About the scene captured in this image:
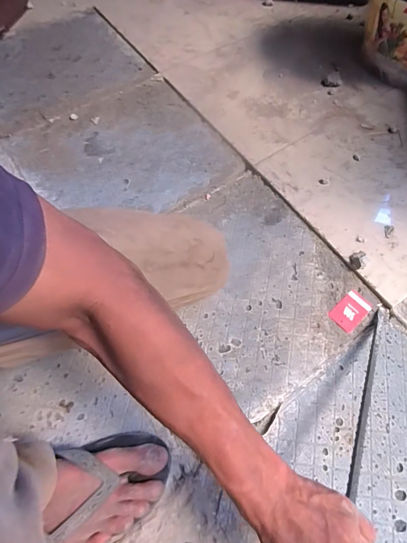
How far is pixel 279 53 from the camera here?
2.781 feet

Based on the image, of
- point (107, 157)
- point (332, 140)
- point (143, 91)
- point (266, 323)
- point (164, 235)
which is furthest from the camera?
point (143, 91)

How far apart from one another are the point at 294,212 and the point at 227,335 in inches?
10.60

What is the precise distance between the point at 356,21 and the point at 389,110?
37.5cm

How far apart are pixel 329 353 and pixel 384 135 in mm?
498

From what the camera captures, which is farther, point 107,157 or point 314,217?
point 107,157

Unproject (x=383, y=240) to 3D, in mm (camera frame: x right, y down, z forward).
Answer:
(334, -60, 570)

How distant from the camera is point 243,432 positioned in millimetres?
314

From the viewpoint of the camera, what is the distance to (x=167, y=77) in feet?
2.845

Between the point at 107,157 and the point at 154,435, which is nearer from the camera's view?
the point at 154,435

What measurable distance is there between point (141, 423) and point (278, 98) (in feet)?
2.355

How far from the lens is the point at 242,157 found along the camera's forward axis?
710 millimetres

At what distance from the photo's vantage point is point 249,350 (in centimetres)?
53.9

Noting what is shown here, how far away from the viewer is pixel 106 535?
45.5cm

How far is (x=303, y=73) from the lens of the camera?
80.7 centimetres

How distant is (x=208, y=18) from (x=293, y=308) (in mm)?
903

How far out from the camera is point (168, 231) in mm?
490

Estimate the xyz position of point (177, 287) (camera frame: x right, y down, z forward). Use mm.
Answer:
(-28, 19, 490)

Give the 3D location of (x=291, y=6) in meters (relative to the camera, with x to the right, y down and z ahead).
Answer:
(0.265, -0.785, 0.932)

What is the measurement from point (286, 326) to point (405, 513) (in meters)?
0.290

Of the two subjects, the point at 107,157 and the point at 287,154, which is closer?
the point at 287,154

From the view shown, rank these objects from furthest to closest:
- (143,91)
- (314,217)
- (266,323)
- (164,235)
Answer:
(143,91), (314,217), (266,323), (164,235)

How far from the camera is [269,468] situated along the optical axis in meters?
0.320
